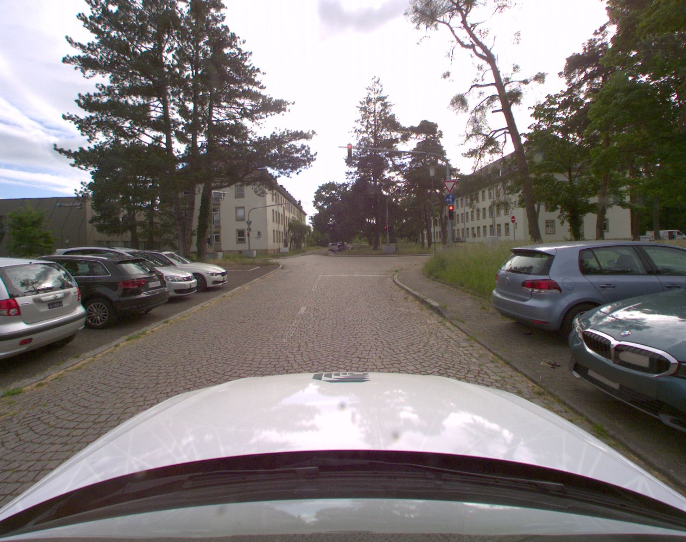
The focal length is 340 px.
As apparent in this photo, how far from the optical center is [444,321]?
684 cm

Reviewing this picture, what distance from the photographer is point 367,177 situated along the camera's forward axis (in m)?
47.4

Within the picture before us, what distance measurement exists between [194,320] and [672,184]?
2394 centimetres

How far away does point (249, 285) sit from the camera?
14.6 metres

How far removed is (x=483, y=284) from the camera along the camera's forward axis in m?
8.92

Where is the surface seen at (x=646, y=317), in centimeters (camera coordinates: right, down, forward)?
(258, 38, 300)

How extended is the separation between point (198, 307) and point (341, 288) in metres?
4.51

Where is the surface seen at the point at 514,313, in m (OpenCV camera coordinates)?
(2.66, 0.63, 5.43)

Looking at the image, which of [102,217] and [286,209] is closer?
[102,217]

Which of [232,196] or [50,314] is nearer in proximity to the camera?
[50,314]

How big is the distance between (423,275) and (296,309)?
8.18 metres

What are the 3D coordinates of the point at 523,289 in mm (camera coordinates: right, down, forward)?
(2750, 264, 5322)

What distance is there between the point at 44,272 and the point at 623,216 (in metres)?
68.4

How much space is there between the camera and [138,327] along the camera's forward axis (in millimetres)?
6898

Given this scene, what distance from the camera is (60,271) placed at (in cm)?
526

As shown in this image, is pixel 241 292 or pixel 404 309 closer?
pixel 404 309

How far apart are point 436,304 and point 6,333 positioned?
735 centimetres

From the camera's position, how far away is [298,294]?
1048 cm

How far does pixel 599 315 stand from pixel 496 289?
2.94 m

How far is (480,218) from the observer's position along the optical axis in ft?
227

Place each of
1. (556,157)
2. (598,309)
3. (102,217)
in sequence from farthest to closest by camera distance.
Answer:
(102,217) → (556,157) → (598,309)

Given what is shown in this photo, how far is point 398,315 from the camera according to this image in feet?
23.8

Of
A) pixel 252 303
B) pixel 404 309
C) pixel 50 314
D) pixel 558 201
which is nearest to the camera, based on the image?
pixel 50 314
